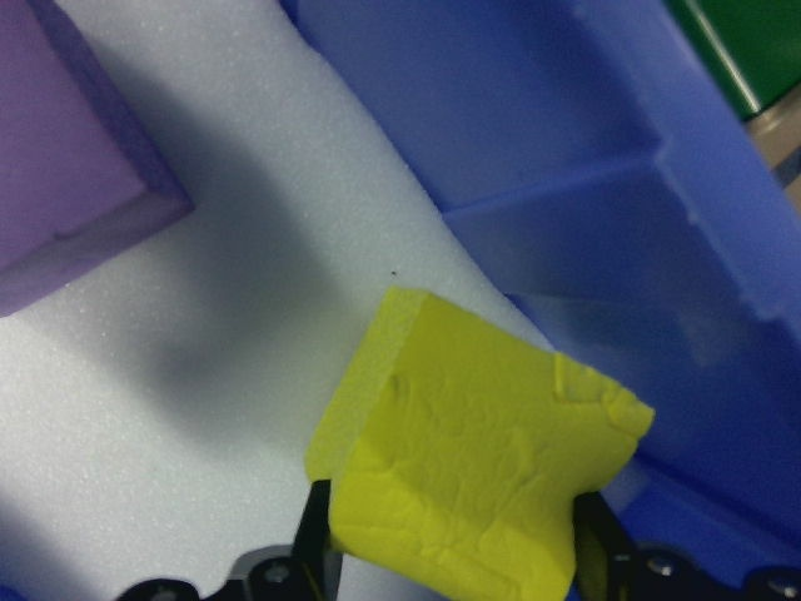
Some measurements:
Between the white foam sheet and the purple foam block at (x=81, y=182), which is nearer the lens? The purple foam block
